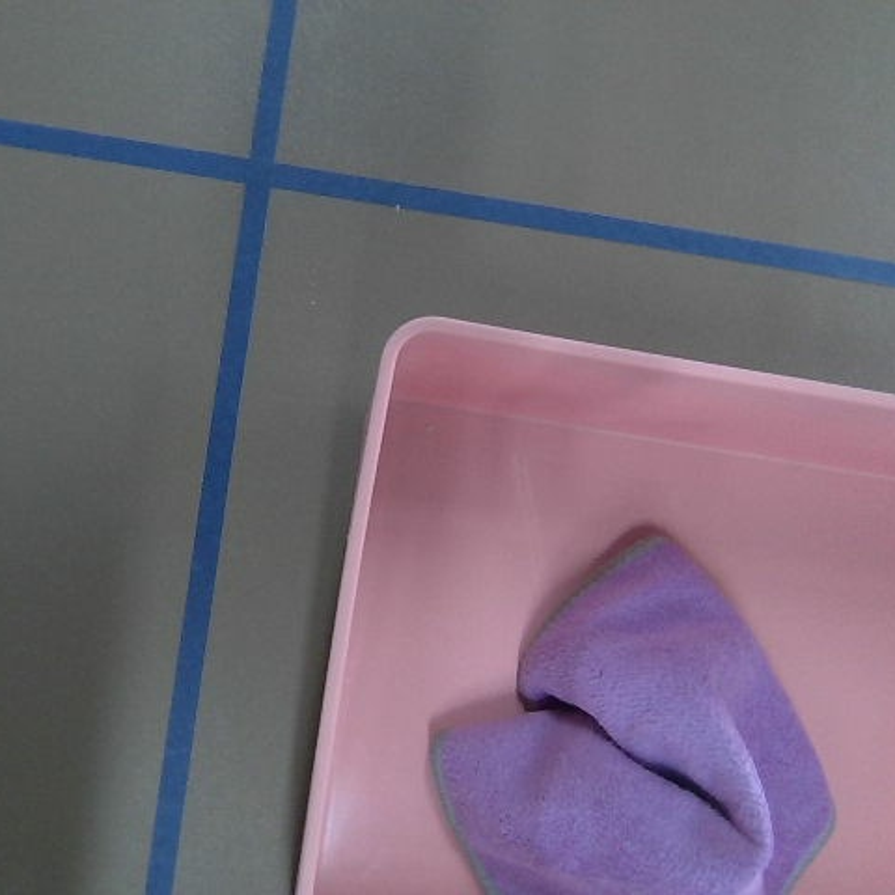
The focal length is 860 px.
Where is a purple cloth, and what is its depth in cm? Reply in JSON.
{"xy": [634, 737], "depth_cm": 29.4}
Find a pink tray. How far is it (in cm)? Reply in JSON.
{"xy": [364, 636], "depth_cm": 33.7}
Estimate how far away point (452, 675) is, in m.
0.339
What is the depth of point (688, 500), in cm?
35.2
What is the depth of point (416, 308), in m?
0.348
